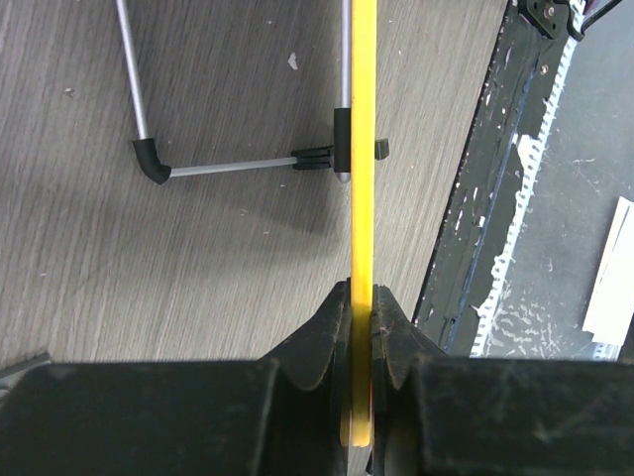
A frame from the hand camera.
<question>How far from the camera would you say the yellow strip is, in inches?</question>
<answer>4.0 inches</answer>
